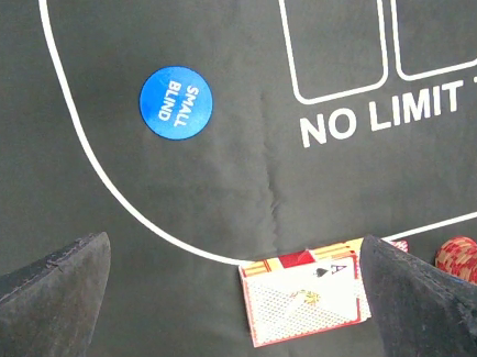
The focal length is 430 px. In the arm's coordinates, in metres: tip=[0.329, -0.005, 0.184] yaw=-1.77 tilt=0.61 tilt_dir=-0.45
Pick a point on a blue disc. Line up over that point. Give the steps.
Blue disc: at (175, 96)
Where the gripper would land: (195, 152)
Error right in the picture ≈ -0.013 m
Error up in the picture ≈ 0.039 m
Picture right, in the arm's axes = (cos(yaw), sin(yaw)) = (cos(-1.77), sin(-1.77)) = (-0.198, -0.980)
Picture up, in the arm's axes = (-sin(yaw), cos(yaw)) = (0.980, -0.198)
Move = error right × picture right + error up × picture up = -0.013 × (-0.198, -0.980) + 0.039 × (0.980, -0.198) = (0.041, 0.005) m
New position = tip + move = (0.329, -0.005) + (0.041, 0.005) = (0.370, 0.000) m
Distance to move = √(0.041² + 0.005²) = 0.041 m
Lined up before the move (within 0.02 m)? 0.041 ≥ 0.02, so no
